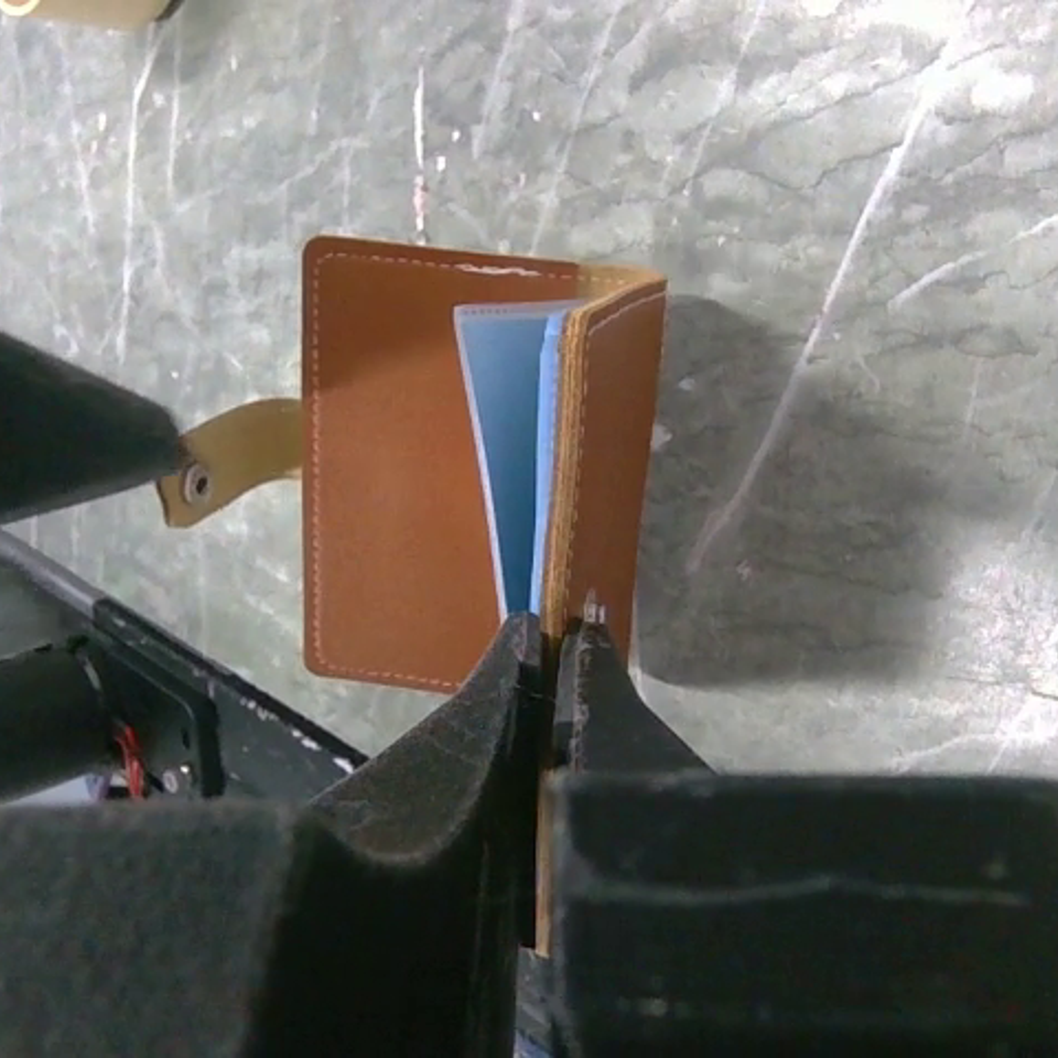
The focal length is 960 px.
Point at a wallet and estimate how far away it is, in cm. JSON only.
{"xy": [523, 340], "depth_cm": 14.8}
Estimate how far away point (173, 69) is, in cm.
32.7
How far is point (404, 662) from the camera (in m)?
0.228
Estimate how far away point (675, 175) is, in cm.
20.6
